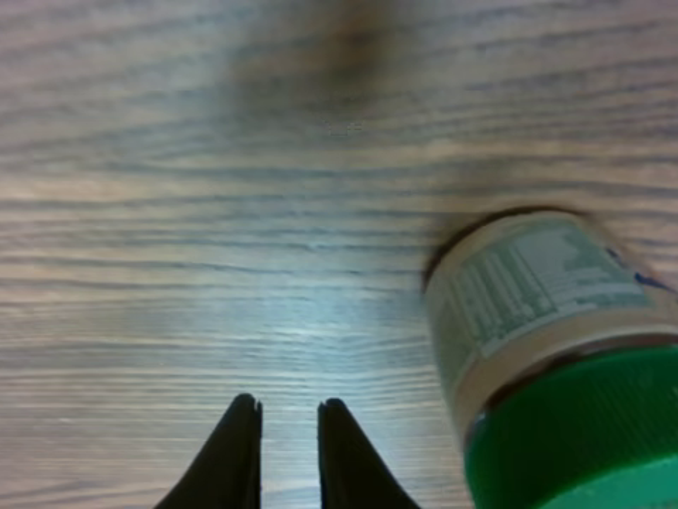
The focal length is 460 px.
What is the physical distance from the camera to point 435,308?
0.144 meters

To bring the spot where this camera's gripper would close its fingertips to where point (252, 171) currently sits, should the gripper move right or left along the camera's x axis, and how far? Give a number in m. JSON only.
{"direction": "left", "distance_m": 0.018}

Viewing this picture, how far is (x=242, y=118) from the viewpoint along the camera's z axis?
128 mm

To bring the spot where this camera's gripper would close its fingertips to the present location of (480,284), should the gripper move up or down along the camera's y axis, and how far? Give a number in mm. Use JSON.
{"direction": "up", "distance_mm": 26}

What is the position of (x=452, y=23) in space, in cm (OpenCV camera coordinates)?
(2.9, -5.9, 11.8)

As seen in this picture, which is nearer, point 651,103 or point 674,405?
point 674,405

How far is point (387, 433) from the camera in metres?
0.203

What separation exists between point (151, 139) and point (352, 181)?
0.061m

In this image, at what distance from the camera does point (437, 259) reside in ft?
0.512

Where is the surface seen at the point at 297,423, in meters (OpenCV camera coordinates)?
(-0.018, 0.073, 0.199)

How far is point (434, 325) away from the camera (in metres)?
0.143

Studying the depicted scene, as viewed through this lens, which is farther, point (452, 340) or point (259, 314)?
point (259, 314)

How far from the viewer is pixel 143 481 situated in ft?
0.721

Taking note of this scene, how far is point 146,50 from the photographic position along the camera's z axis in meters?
0.117

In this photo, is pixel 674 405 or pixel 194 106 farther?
pixel 194 106

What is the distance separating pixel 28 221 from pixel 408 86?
0.416 feet

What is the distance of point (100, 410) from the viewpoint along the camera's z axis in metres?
0.192

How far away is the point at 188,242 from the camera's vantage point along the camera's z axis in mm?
149

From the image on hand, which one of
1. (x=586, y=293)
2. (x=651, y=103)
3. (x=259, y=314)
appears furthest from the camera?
(x=259, y=314)

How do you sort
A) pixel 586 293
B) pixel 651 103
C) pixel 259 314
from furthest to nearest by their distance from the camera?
pixel 259 314 > pixel 651 103 > pixel 586 293

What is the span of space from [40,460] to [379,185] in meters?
0.209

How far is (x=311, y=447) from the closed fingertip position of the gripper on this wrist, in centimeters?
12.5

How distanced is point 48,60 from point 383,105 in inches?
3.63

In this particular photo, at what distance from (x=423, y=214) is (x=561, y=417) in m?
0.073

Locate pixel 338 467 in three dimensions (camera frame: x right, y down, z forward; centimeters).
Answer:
(0.0, 3.0, 6.5)

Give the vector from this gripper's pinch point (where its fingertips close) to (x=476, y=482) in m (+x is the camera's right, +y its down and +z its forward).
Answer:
(0.038, 0.015, 0.008)

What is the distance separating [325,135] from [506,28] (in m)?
0.053
